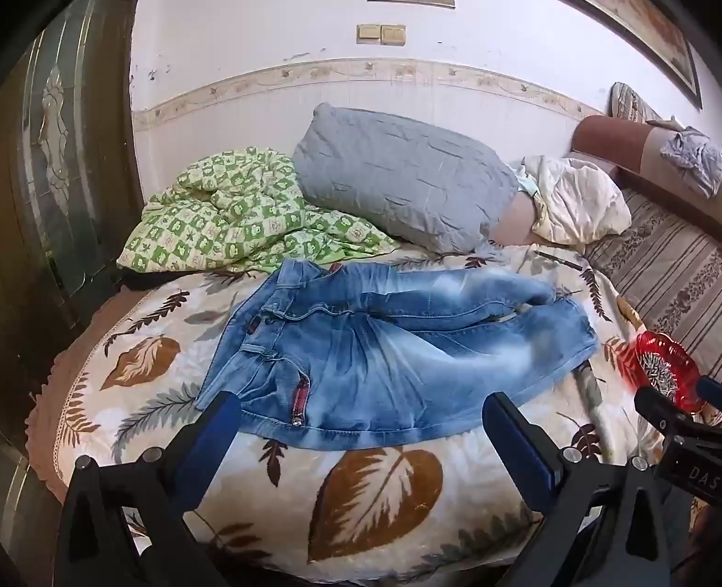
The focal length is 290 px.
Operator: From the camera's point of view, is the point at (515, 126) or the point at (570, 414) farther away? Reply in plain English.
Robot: My answer is the point at (515, 126).
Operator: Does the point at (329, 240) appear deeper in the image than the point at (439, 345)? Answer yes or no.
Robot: yes
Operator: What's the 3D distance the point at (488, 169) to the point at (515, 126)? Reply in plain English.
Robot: The distance is about 45.7 centimeters.
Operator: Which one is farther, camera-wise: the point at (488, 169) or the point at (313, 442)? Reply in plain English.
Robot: The point at (488, 169), I'd say.
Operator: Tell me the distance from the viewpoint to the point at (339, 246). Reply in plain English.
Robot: It's 65.6 centimeters away.
